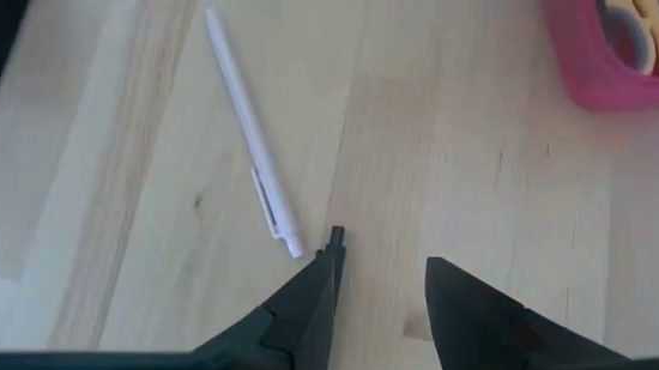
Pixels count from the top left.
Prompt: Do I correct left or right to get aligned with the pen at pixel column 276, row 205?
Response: left

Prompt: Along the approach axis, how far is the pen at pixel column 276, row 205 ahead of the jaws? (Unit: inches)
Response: 3.2

